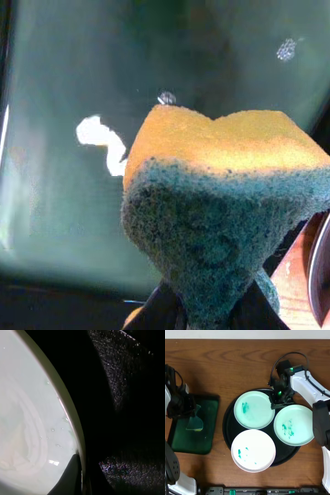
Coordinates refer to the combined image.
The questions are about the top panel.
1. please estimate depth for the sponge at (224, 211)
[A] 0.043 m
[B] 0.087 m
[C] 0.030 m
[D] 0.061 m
[D]
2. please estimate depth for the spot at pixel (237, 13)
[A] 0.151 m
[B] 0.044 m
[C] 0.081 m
[A]
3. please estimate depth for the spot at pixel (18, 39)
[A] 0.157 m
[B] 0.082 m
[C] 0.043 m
[A]
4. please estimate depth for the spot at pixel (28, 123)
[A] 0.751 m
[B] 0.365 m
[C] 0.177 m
[C]
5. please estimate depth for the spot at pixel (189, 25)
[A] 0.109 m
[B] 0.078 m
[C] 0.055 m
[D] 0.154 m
[D]
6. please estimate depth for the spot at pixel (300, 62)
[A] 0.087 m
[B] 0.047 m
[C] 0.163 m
[C]
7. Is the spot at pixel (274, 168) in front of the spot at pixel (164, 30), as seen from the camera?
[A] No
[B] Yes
[B]
